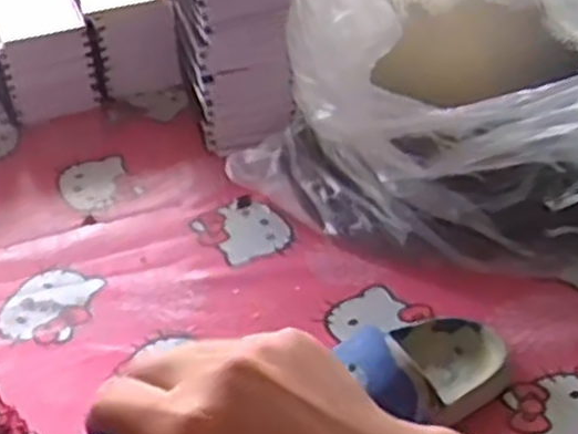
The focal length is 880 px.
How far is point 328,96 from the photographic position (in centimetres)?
70.3

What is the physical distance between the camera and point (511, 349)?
62.1 cm

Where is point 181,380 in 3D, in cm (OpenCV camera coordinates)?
(-3.6, 5.4, 28.7)

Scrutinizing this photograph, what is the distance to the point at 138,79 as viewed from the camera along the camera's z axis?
2.976 ft

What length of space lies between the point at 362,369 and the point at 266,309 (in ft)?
0.484

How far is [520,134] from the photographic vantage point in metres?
0.685

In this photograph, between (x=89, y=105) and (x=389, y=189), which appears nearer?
(x=389, y=189)

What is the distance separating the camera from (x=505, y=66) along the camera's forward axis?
0.864m

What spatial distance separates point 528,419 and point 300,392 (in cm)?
33.6

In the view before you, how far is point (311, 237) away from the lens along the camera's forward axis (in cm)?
73.1

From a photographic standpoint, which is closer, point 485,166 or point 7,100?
point 485,166

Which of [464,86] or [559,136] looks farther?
[464,86]

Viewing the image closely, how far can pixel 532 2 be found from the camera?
841 mm

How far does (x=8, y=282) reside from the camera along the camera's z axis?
0.699 metres

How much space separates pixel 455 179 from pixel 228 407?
1.506 feet

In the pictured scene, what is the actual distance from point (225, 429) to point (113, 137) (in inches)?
26.25

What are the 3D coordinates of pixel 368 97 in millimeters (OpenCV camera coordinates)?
(62, -94, 702)

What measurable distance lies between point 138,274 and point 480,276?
0.269m

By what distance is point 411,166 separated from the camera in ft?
2.223

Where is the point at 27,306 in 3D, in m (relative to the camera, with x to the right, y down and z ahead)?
(-0.205, 0.070, 0.677)

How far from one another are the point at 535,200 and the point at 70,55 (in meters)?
0.481
